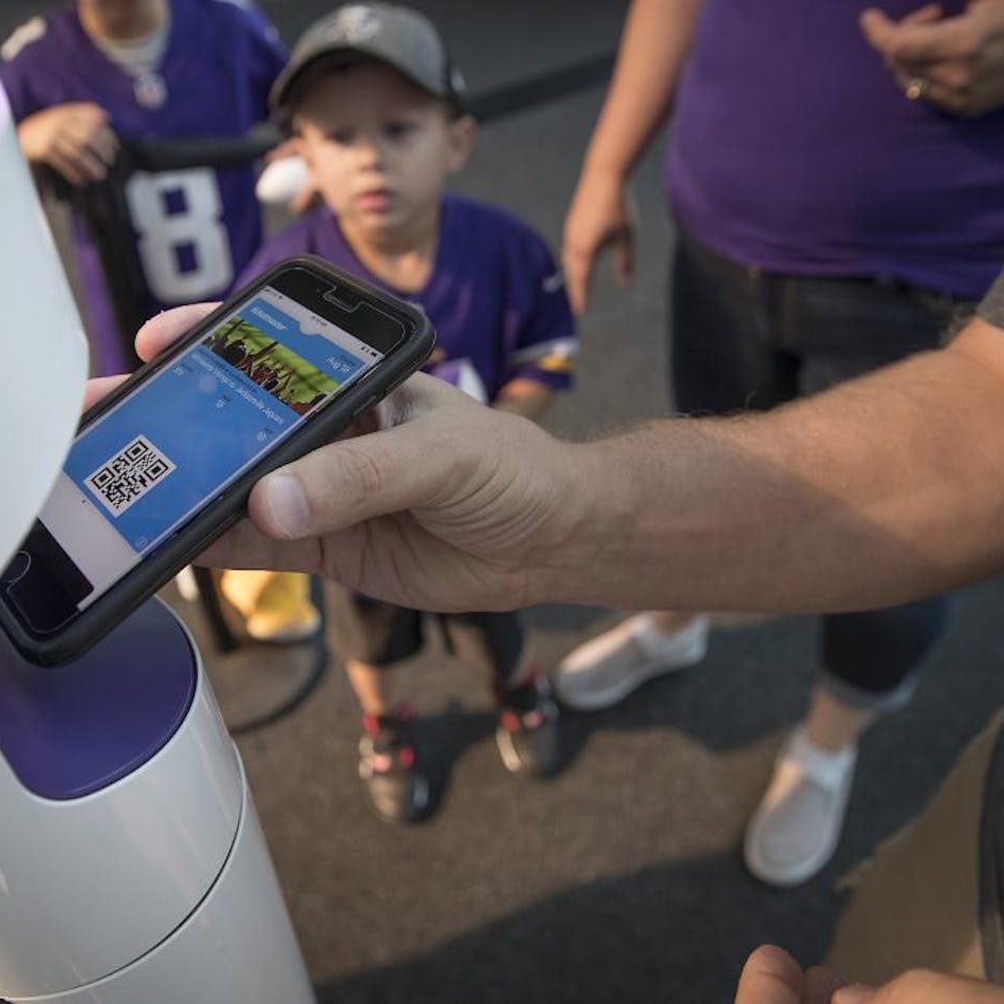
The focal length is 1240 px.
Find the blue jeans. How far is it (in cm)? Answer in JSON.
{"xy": [801, 360], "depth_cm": 143.2}
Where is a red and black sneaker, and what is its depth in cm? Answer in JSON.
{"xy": [393, 768], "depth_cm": 166.1}
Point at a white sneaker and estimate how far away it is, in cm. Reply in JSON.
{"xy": [627, 661], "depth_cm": 178.7}
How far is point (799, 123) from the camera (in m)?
1.246
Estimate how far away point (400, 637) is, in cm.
155.7
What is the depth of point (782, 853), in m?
1.544
